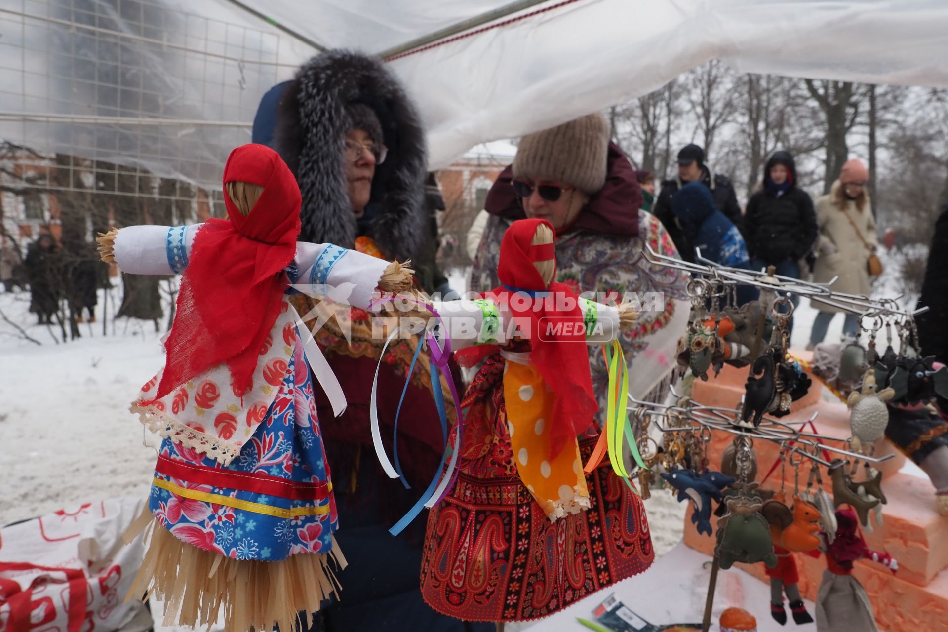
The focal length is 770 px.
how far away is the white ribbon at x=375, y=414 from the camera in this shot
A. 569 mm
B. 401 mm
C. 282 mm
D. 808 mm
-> D.
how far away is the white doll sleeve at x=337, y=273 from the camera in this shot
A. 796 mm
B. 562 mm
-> A.
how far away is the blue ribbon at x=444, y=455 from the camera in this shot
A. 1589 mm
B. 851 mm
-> B.
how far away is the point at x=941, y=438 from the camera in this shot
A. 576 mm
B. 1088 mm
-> B.
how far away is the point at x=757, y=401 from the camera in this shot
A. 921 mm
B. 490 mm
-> A.
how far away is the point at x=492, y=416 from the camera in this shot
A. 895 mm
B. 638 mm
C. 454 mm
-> A.
